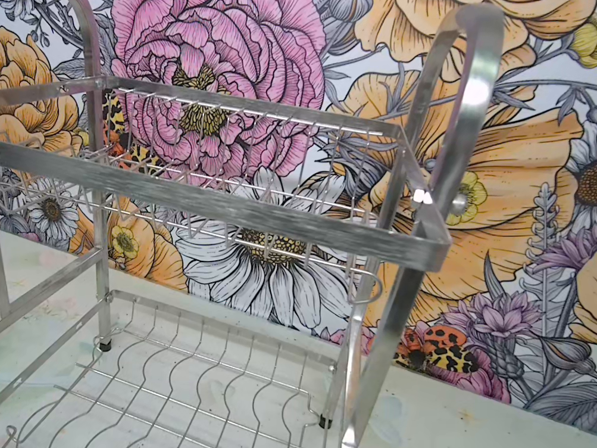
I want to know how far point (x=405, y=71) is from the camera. About 54.7 cm
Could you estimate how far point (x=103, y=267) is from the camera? About 46.3 cm
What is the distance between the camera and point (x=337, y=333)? About 67.5 cm
